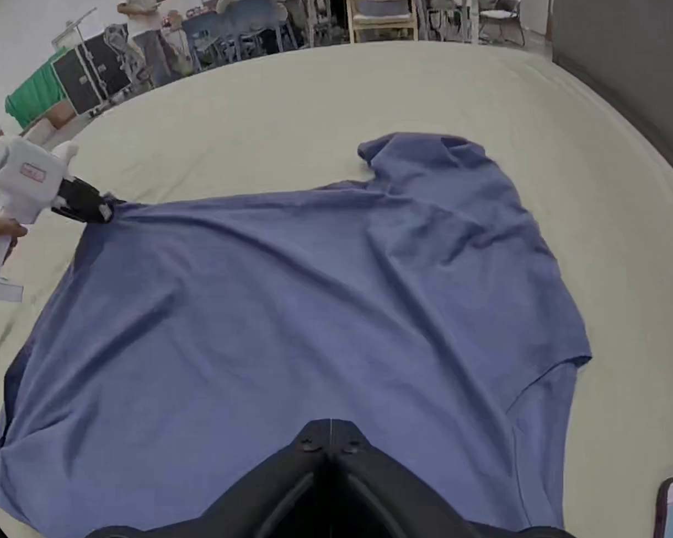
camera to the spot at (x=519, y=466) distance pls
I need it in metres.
0.164 m.

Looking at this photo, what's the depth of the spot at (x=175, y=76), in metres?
3.100 m.

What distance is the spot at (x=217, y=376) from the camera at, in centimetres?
23.9 cm.

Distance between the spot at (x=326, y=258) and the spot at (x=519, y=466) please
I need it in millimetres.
239 mm.

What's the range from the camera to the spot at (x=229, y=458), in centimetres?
19.4 cm.

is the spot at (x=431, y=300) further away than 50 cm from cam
Nope.

